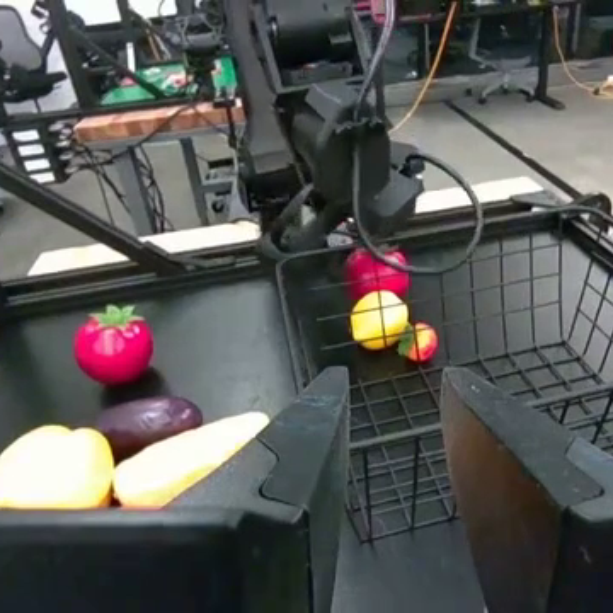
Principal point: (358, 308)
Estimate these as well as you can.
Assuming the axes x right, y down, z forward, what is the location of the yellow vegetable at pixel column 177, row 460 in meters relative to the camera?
(-0.126, 0.113, 0.395)

